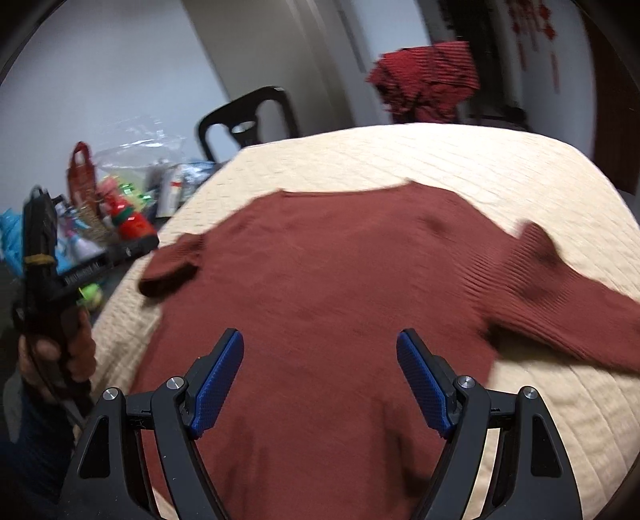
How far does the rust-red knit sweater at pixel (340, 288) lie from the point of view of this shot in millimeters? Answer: About 202 mm
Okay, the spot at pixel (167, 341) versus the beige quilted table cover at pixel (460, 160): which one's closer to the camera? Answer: The spot at pixel (167, 341)
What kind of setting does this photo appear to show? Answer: It appears to be an indoor room in a home.
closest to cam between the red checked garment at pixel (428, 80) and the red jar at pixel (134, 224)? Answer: The red jar
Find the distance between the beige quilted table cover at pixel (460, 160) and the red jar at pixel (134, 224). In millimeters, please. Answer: About 629 mm
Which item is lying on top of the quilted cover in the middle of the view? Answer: The rust-red sweater is lying on the quilted cover.
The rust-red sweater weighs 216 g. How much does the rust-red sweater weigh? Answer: 216 g
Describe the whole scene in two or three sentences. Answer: A rust-red long-sleeved sweater is spread out on a table with a cream quilted cover, with two gripper fingers with blue pads in the foreground. On the left, a hand holds a black device near a pile of mixed items. Behind the table are a dark chair and a red and black checked cloth.
